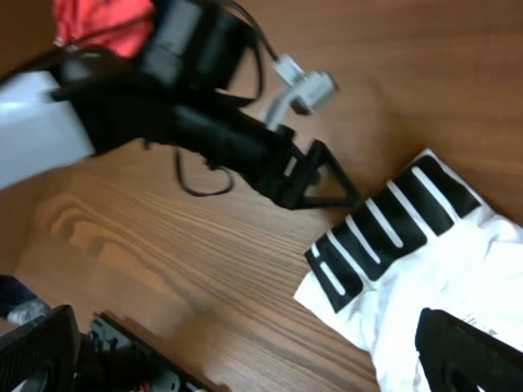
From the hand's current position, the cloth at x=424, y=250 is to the right.
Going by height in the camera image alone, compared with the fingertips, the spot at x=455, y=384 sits lower.
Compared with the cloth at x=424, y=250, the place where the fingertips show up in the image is lower.
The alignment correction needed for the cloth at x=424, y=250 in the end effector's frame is 16.9 cm right and 12.7 cm down.
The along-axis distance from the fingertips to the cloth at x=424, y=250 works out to 22.8 cm.
